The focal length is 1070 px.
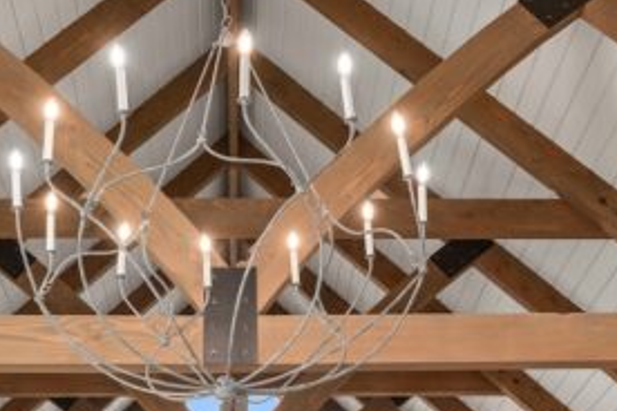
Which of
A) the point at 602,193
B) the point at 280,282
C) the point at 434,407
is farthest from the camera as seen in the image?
the point at 434,407

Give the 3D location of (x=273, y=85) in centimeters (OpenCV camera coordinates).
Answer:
(-22, -76, 680)

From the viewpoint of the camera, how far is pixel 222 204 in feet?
18.2

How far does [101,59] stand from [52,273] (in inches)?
137

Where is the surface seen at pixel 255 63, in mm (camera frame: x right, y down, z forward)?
(-337, -899, 6814)

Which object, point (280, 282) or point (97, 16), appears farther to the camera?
point (97, 16)

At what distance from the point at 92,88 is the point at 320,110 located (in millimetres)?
1417

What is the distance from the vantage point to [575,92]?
5.15 m

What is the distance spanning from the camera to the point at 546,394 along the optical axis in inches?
284

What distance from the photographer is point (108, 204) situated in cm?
394

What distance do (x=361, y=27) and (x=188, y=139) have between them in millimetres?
2108

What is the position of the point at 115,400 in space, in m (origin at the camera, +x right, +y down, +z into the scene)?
(-1.76, 1.78, 9.60)

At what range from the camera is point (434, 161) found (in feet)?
21.2

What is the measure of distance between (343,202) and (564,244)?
99.4 inches

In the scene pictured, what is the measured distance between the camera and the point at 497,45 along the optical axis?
436 cm

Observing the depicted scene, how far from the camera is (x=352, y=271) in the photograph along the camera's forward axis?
319 inches

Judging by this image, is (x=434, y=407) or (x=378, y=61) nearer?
(x=378, y=61)

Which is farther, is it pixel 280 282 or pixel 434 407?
pixel 434 407

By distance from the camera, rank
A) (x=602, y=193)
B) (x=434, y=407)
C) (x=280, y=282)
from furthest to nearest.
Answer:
1. (x=434, y=407)
2. (x=602, y=193)
3. (x=280, y=282)

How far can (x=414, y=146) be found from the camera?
425 centimetres

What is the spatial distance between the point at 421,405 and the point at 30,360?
5.80 meters

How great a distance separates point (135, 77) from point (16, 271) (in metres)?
1.36

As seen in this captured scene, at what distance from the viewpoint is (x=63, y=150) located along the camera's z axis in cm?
407
